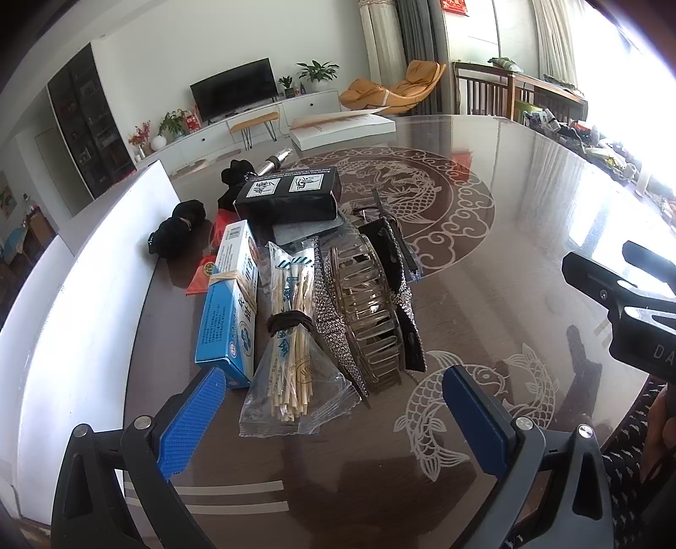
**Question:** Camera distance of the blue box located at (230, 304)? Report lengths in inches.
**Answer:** 6.1 in or so.

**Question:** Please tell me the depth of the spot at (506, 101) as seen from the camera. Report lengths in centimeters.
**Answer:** Approximately 125.5 cm.

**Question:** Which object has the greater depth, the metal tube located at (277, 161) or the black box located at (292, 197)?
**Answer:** The more distant is the metal tube.

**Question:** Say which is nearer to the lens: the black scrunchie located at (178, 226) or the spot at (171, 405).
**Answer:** Pretty sure it's the spot at (171, 405).

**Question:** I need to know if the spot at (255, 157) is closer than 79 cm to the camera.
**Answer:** yes

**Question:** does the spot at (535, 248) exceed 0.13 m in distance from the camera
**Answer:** yes

